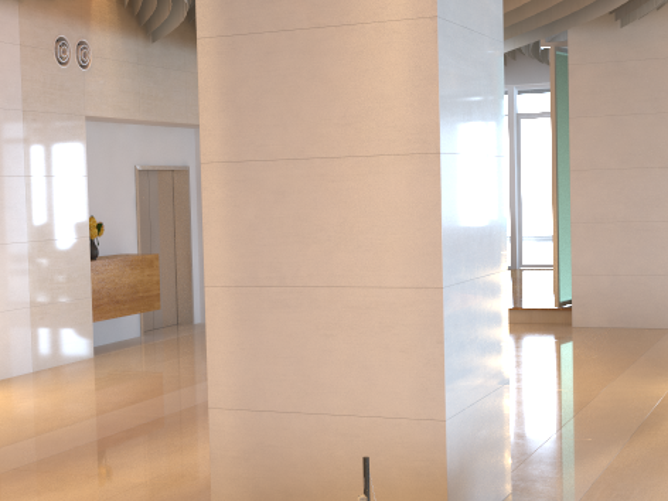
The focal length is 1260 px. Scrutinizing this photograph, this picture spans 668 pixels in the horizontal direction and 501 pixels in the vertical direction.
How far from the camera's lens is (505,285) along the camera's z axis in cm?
702

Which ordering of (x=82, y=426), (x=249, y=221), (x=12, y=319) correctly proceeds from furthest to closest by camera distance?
1. (x=12, y=319)
2. (x=82, y=426)
3. (x=249, y=221)

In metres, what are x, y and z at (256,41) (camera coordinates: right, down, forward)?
(-0.38, -1.03, 6.17)

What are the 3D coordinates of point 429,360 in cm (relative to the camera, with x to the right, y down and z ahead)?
(44, 52, 594)

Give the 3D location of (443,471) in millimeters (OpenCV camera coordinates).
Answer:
(511, 1041, 5943)

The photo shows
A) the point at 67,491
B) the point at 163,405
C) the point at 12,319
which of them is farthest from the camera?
the point at 12,319

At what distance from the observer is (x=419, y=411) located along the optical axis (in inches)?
235

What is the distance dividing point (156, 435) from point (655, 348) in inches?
245

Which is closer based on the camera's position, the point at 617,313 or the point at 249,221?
the point at 249,221

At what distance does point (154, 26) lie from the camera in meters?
13.9

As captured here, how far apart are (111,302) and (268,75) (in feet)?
26.2

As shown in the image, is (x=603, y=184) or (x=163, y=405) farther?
(x=603, y=184)

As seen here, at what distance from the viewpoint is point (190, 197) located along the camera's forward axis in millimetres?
16532

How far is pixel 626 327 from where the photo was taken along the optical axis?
49.6 ft

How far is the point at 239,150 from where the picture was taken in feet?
20.5

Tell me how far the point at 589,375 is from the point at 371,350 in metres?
5.80

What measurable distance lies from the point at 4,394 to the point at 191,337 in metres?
4.29

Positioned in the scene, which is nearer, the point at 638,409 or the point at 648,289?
the point at 638,409

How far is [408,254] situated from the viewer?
234 inches

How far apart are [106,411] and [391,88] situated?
197 inches

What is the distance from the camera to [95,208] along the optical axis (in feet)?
47.1

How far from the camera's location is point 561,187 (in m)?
15.8

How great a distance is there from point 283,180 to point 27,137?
677cm
